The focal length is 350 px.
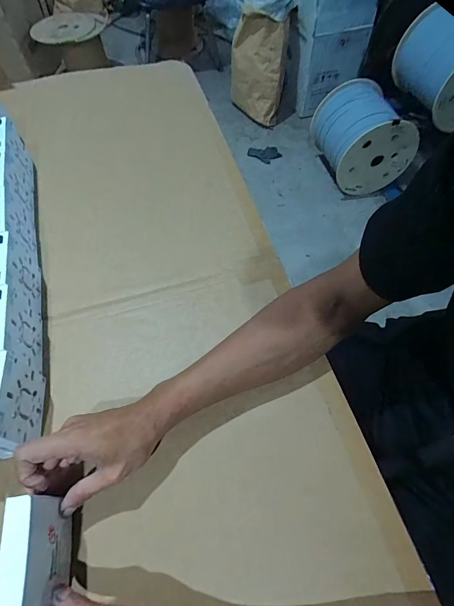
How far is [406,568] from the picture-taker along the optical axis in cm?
33.1

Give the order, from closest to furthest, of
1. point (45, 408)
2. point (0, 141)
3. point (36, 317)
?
point (45, 408), point (36, 317), point (0, 141)

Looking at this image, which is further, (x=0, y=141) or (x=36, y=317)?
(x=0, y=141)

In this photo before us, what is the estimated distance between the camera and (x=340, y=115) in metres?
1.47

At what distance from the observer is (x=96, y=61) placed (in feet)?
6.85

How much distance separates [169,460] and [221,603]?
0.439 ft

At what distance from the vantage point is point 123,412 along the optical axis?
355 millimetres

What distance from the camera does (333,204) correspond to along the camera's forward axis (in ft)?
5.20

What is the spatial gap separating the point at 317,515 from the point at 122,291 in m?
0.37

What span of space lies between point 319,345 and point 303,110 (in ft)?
6.06

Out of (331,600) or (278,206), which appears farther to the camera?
(278,206)

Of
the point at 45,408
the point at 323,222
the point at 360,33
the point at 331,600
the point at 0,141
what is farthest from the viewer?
the point at 360,33

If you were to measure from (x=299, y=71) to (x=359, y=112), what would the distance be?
1.742 ft

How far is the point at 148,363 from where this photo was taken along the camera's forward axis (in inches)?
17.85

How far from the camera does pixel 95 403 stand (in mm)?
421

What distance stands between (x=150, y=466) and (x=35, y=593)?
13.4 cm

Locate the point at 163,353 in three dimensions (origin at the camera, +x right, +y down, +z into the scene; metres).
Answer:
(-0.083, 0.066, 0.462)

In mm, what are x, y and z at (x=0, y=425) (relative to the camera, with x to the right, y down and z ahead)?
(-219, 119, 342)

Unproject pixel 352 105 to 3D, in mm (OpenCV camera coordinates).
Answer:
(511, -808, 1446)

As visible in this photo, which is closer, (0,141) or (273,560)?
(273,560)

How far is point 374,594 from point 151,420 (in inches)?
10.17

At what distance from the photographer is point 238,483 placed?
14.99 inches

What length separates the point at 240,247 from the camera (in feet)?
1.74
